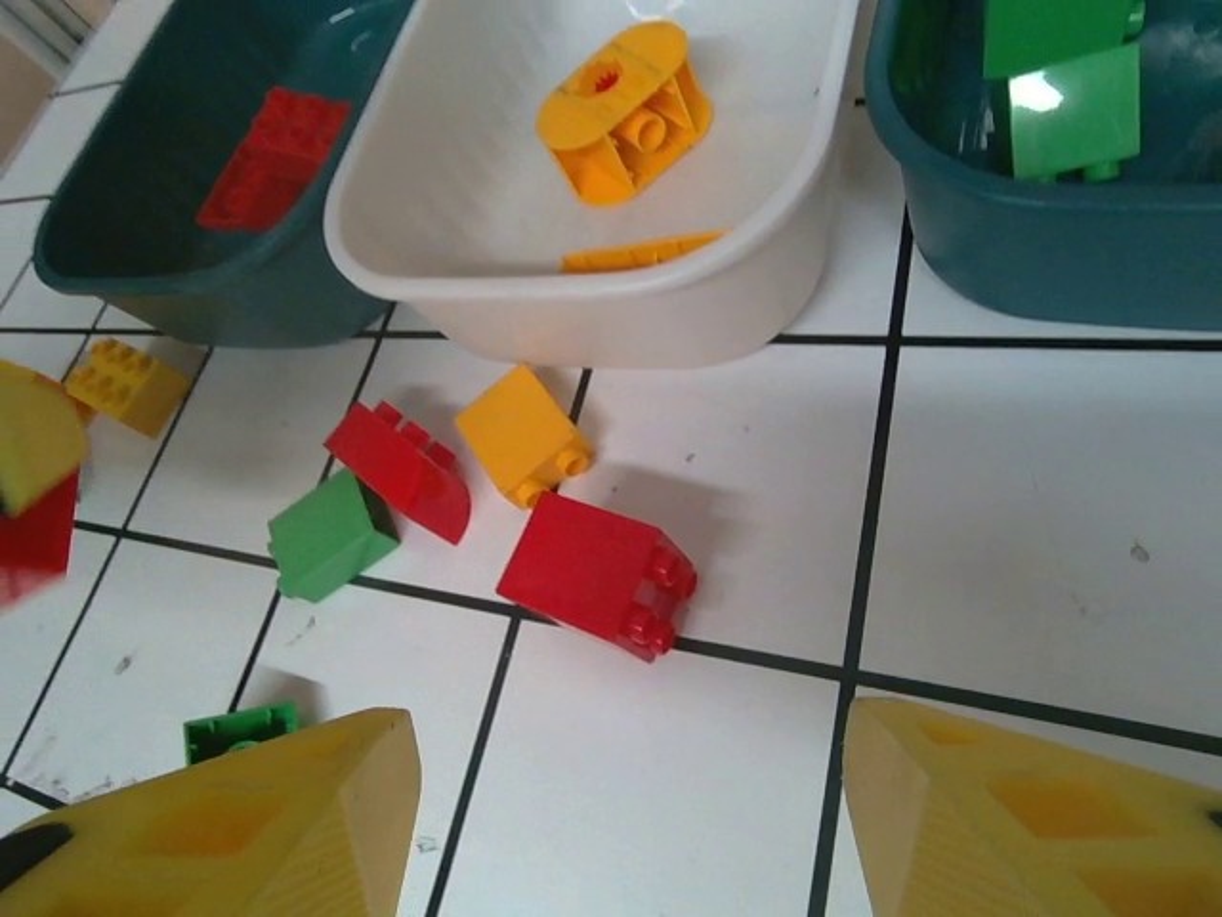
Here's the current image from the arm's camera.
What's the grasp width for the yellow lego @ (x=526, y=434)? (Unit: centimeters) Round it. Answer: 3
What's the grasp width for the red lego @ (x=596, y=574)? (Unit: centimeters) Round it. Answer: 3
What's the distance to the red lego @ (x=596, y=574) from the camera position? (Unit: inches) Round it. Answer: 8
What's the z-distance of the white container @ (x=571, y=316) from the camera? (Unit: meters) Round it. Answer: 0.21
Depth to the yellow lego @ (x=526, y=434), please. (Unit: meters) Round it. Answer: 0.24
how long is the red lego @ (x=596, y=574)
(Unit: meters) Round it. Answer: 0.05
